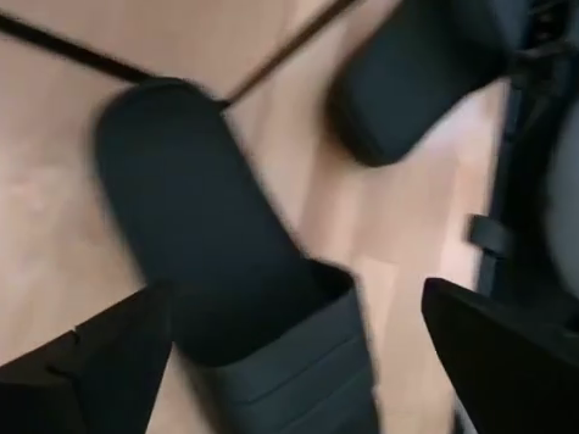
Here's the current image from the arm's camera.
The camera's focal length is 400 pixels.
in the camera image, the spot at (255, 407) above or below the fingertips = below
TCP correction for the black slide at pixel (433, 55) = right by 116mm, up by 74mm
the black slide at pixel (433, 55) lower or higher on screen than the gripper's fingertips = higher
